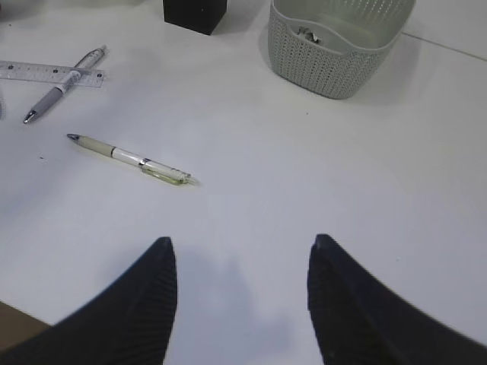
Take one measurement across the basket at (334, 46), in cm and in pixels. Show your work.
True size ≈ 14.7 cm
Opposite edges: (268, 49), (390, 49)
Apparent size = 390 − 268 = 122 px
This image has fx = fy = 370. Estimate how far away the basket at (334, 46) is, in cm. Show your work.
Distance from the camera = focal length × true size / apparent size = 370 × 14.7 / 122 = 44.6 cm
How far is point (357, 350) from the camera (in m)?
0.078
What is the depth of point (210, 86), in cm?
47.8
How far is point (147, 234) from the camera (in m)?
0.352
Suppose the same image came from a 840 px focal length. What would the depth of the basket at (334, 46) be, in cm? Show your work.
Distance from the camera = focal length × true size / apparent size = 840 × 14.7 / 122 = 101.2 cm
